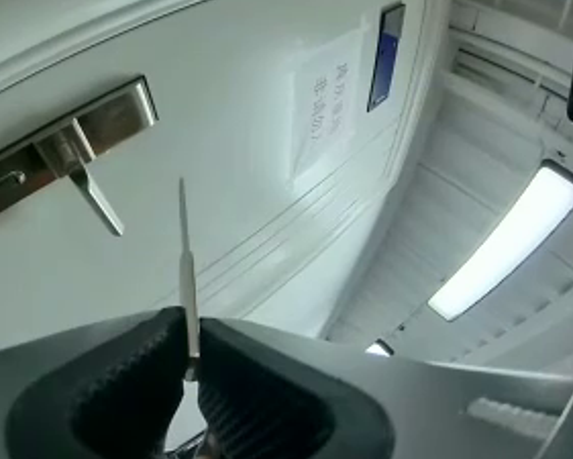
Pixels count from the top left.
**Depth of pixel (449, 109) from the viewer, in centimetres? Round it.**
Close to 150 centimetres.

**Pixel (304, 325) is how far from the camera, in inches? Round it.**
I'd say 92 inches.

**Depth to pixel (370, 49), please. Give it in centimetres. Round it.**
66 centimetres or so.

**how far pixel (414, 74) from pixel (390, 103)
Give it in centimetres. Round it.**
Approximately 15 centimetres.

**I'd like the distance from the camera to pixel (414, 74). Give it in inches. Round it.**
Roughly 38 inches from the viewpoint.

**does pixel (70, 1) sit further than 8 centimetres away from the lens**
Yes

